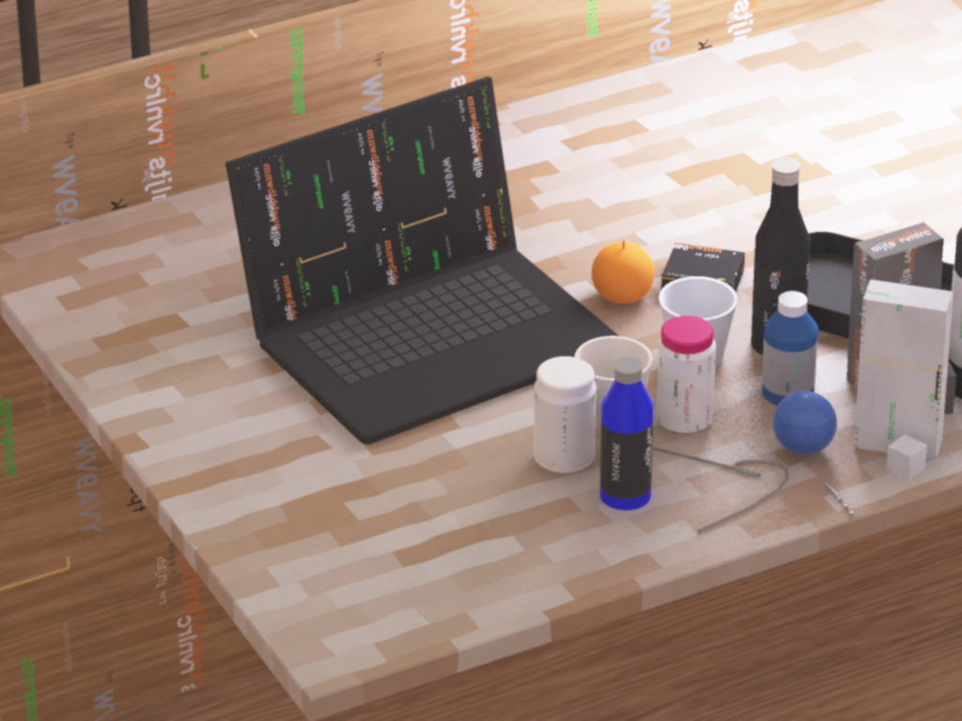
Question: Tell me how far into the scene pixel 938,215 sits, measured from the camera.
Answer: 458 cm

Question: What is the direct line distance between the jar located at 565,415 and the bottle located at 779,250?
Answer: 33 cm

Question: How far back from the lens is the bottle located at 779,250?
Answer: 426 cm

Question: What's the z-distance of the jar located at 565,415 from the camera?
Answer: 412 cm

Question: How far does the camera sit from pixel 537,329?
Answer: 437 cm

